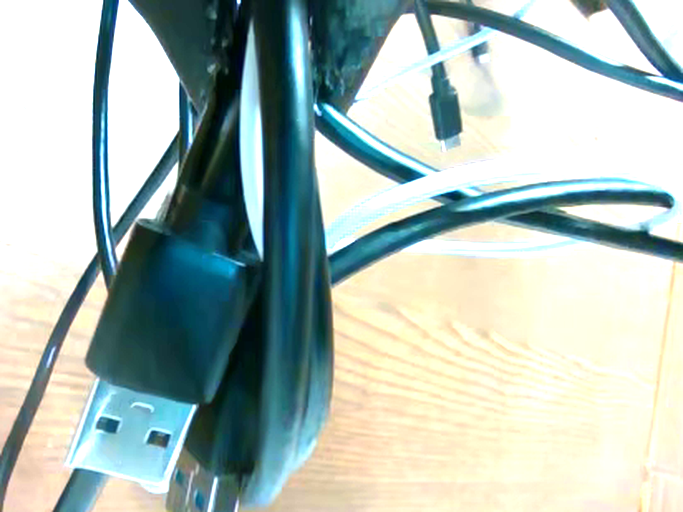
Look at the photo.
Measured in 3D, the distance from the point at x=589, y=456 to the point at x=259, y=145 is 29 inches.
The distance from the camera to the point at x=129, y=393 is 3 inches.
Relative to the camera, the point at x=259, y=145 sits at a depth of 3 inches.
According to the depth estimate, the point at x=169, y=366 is 3 inches from the camera.
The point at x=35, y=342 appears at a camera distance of 10 inches.
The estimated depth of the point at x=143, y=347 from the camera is 3 inches.
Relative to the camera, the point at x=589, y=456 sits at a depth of 27 inches.
